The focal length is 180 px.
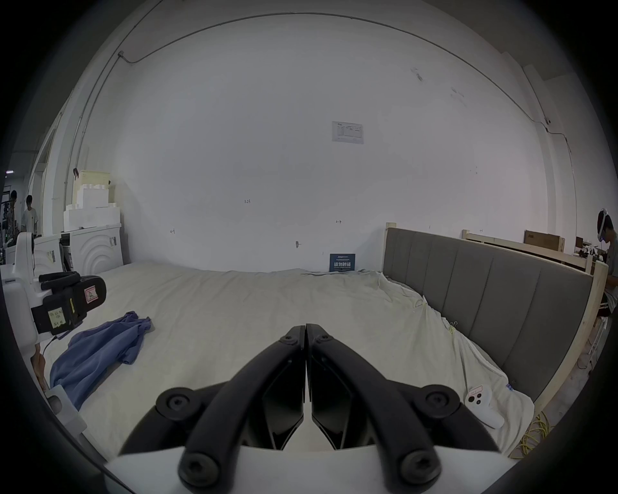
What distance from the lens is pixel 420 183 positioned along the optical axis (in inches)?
45.60

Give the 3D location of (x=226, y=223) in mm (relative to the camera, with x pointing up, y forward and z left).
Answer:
(165, 1170, 570)

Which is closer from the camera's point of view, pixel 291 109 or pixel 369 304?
pixel 369 304

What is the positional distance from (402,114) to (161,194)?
6.573 ft

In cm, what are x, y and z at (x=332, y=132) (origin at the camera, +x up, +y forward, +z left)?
(79.3, 108.7, -15.6)

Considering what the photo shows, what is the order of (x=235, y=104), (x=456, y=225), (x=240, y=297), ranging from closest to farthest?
(x=240, y=297) < (x=235, y=104) < (x=456, y=225)

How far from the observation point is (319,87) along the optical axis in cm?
101.2

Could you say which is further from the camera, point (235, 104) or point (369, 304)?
point (235, 104)

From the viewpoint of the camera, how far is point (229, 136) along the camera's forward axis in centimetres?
106.7

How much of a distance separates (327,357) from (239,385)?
0.126ft

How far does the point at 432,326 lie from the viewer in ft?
1.548

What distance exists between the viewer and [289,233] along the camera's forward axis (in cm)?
119.6

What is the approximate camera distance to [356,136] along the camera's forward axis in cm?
109.5

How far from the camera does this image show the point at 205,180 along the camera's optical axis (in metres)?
1.114

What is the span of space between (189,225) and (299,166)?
0.905 metres

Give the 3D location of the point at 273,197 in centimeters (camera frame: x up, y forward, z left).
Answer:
(32.8, 115.5, 23.7)

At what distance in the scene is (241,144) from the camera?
42.65 inches

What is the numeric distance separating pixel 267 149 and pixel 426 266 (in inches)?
45.45

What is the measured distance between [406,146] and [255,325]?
146.7cm

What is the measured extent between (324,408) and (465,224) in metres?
1.810

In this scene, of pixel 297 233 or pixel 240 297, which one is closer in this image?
pixel 240 297

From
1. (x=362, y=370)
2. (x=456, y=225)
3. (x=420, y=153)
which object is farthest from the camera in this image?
(x=456, y=225)

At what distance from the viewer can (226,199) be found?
3.753 feet
